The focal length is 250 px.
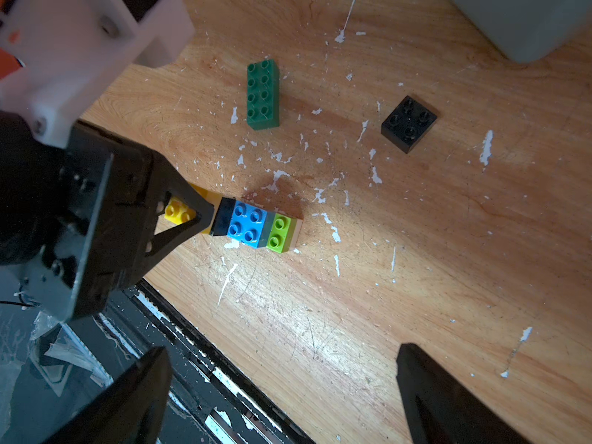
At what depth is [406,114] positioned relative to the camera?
8.67 inches

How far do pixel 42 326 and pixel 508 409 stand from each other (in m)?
0.583

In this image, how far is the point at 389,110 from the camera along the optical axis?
24.4 centimetres

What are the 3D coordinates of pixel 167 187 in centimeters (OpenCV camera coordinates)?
(-7.2, -1.8, 13.5)

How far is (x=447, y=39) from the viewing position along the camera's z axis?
0.765 ft

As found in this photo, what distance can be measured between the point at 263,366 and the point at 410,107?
0.273 m

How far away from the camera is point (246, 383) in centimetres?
27.3

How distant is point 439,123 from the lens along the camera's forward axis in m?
0.231

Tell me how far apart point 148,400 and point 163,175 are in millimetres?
93

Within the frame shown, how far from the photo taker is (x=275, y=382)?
0.846 ft

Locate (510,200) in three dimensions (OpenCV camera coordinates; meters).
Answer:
(0.173, -0.016, 0.212)

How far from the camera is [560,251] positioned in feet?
0.657

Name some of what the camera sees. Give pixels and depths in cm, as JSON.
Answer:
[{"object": "square black brick", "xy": [409, 123], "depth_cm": 22.0}, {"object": "long dark green brick", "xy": [262, 93], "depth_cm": 26.2}]

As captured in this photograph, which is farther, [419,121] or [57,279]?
[419,121]

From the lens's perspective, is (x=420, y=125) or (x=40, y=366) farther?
(x=40, y=366)

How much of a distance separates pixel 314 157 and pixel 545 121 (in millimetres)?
189

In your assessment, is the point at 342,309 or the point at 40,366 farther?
the point at 40,366

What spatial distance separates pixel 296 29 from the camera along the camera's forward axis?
0.918 feet
